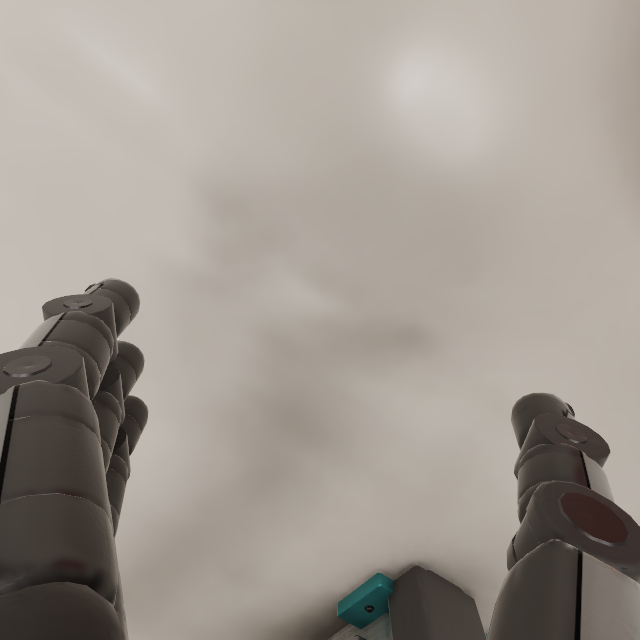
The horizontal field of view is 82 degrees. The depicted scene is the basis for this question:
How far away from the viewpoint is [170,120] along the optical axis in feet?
0.629

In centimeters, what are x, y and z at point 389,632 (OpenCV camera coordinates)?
(5.7, 25.7, 30.4)

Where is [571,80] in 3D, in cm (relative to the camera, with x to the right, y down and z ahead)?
(12.0, -11.4, 17.6)

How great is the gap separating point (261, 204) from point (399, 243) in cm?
8.1

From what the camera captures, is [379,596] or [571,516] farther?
[379,596]

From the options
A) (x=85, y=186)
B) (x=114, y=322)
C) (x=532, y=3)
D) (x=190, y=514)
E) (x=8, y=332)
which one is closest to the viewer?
(x=114, y=322)

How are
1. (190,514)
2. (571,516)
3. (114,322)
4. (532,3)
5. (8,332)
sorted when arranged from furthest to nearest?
(190,514)
(8,332)
(532,3)
(114,322)
(571,516)

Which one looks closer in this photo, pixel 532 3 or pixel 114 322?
pixel 114 322

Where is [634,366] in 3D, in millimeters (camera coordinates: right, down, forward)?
(197, 29, 232)

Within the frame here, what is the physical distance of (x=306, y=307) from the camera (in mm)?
228

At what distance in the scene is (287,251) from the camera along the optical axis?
215mm

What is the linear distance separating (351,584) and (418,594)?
0.065 metres

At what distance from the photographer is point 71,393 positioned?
0.066 metres

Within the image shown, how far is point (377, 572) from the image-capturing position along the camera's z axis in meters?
0.318

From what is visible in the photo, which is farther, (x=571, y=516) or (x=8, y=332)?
(x=8, y=332)

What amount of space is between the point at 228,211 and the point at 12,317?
6.43 inches

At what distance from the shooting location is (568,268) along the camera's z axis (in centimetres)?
21.1

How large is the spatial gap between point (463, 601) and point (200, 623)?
9.79 inches

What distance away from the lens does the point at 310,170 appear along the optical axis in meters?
0.197

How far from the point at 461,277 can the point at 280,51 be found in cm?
15.0

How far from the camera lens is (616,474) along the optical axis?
0.869 ft

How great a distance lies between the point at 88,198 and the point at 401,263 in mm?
182

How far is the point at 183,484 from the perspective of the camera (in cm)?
29.0
